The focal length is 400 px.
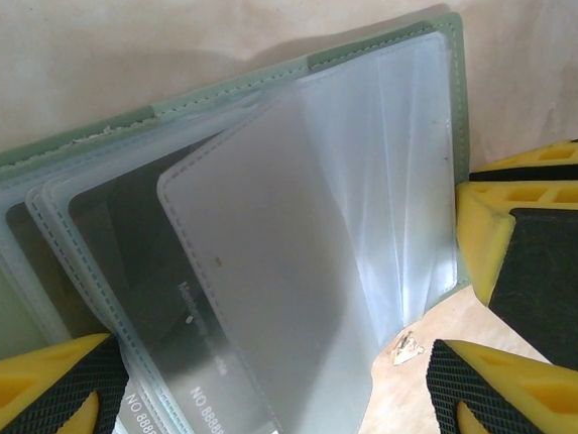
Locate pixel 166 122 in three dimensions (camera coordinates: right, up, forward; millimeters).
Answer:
(-30, 23, 97)

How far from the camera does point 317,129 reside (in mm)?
109

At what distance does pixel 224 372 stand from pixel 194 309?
0.074ft

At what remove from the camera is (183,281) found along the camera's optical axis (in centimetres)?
9.8

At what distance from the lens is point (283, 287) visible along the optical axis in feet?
0.364

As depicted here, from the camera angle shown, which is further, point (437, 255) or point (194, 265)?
point (437, 255)

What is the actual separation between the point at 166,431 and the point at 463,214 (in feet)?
0.379

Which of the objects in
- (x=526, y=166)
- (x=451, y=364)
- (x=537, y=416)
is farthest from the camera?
(x=526, y=166)

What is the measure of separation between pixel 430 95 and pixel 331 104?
37 mm

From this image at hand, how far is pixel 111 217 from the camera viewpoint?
8.8 cm

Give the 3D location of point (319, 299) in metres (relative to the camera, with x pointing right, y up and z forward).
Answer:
(0.009, -0.025, 0.119)

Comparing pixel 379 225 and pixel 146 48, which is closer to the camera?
pixel 146 48

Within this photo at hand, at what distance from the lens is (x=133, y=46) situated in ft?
0.293

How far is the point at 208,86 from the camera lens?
10.0 centimetres

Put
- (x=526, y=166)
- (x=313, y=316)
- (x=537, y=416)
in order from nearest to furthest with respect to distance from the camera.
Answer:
(x=537, y=416), (x=313, y=316), (x=526, y=166)

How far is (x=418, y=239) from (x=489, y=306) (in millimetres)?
31

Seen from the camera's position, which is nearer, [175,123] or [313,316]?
[175,123]

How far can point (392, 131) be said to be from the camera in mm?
123

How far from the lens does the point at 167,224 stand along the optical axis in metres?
0.093

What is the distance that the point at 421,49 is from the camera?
12.0 centimetres

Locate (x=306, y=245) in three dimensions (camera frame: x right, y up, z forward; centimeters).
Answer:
(0.5, -0.8, 11.3)

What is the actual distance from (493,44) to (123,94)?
5.05 inches

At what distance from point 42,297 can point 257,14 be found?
88 millimetres
